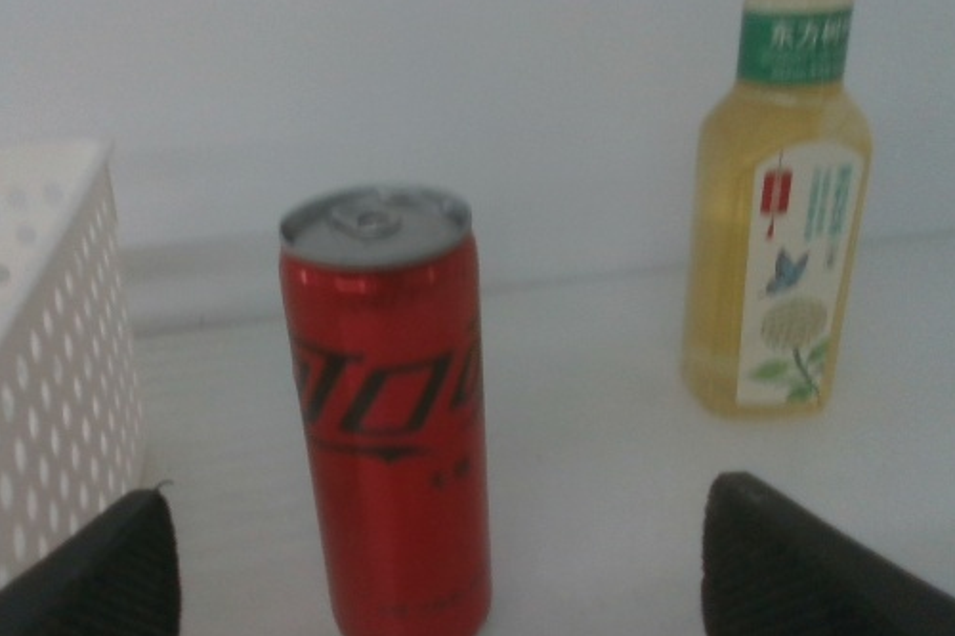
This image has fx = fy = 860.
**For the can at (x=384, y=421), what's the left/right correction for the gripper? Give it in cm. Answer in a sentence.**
Relative to the jaws, the side-to-side position of the can at (x=384, y=421) is 1.1cm left.

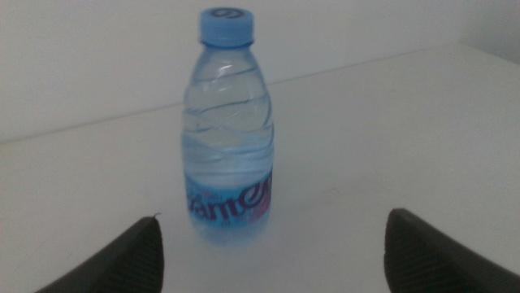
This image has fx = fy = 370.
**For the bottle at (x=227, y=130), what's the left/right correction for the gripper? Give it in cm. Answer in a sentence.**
Relative to the jaws, the side-to-side position of the bottle at (x=227, y=130) is 2.5cm left.

